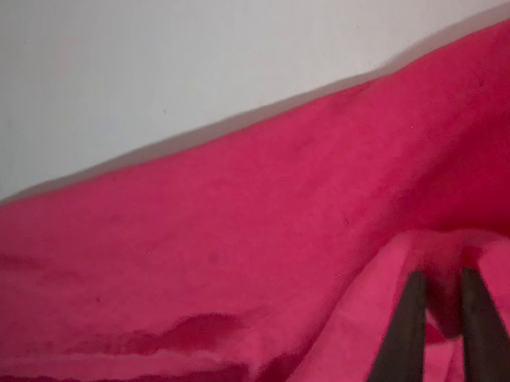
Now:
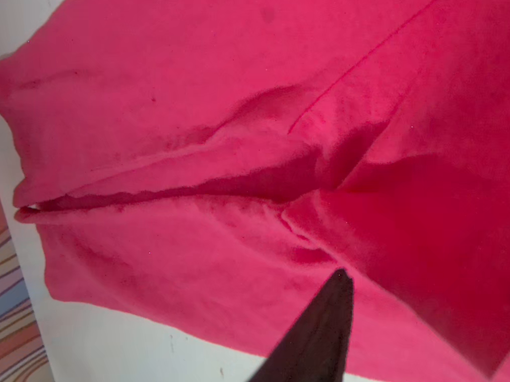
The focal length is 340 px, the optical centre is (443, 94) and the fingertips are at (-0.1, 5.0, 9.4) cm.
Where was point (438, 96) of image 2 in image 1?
[344, 343]
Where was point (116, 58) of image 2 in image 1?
[64, 257]
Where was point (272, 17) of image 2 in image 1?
[217, 261]
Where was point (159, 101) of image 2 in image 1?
[103, 302]
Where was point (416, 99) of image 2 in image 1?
[325, 343]
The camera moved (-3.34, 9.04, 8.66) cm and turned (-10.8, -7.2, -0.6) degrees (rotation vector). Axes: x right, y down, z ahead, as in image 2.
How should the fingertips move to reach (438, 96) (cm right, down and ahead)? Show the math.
Match in image 1: (344, 343)
Lens distortion: small, but non-square pixels can throw off triangulation
Estimated depth ≈ 11.2 cm
Right of the camera = (x − centre x) × depth ÷ focal length = (438 − 443) × 11.2 ÷ 340 = -0.2 cm
Down from the camera = (y − centre y) × depth ÷ focal length = (96 − 94) × 11.2 ÷ 340 = 0.1 cm
Offset = (right, down, depth) − fingertips = (-0.2, 0.1, 11.2) − (-0.1, 5.0, 9.4) = (-0.1, -4.9, 1.8) cm
Between the fingers? no
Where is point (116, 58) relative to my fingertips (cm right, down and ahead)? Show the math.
Match in image 1: (64, 257)
Lens distortion: small, but non-square pixels can throw off triangulation
Estimated depth ≈ 22.7 cm
Right of the camera = (x − centre x) × depth ÷ focal length = (116 − 443) × 22.7 ÷ 340 = -21.8 cm
Down from the camera = (y − centre y) × depth ÷ focal length = (58 − 94) × 22.7 ÷ 340 = -2.4 cm
Offset = (right, down, depth) − fingertips = (-21.8, -2.4, 22.7) − (-0.1, 5.0, 9.4) = (-21.7, -7.4, 13.3) cm
Between the fingers? no
